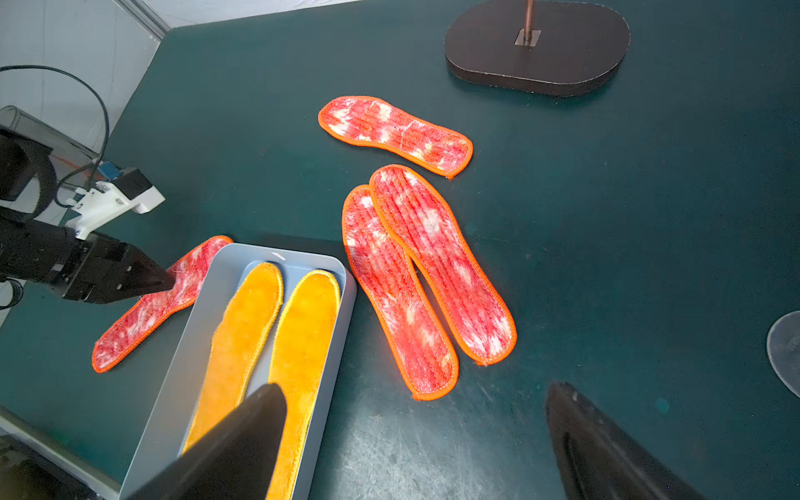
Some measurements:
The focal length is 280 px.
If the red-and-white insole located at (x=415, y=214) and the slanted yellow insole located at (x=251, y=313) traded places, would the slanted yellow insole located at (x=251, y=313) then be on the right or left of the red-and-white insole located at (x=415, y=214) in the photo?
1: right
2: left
1: right

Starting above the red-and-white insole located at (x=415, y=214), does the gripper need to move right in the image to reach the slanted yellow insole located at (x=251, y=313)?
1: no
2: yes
1: no

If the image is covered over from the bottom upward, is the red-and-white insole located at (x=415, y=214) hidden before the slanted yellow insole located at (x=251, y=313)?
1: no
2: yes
1: no

